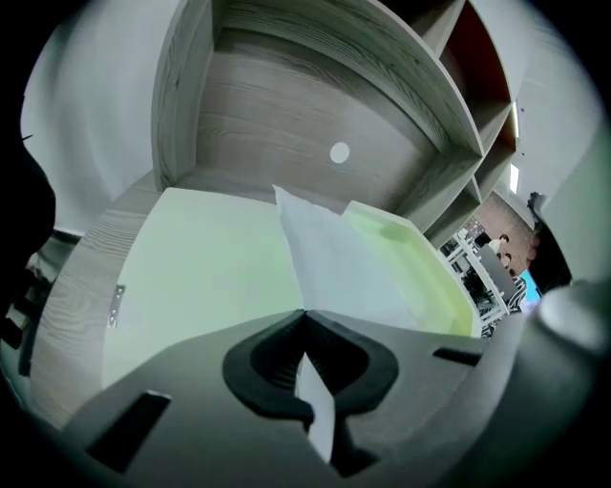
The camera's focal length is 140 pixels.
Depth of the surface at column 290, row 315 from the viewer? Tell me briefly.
The surface at column 290, row 315 is at a depth of 97mm.

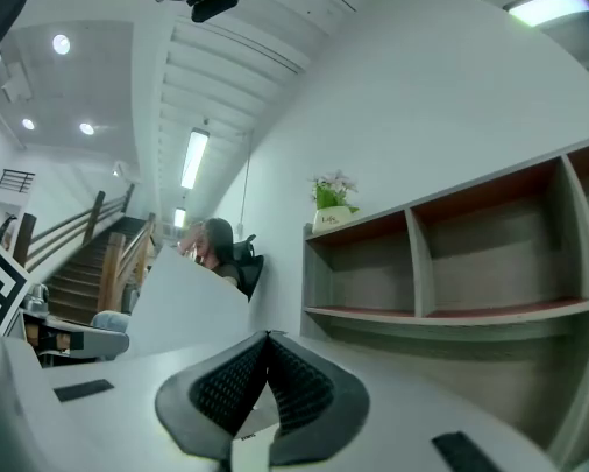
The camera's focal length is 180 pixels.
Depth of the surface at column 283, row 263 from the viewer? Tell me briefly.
The surface at column 283, row 263 is at a depth of 870mm.

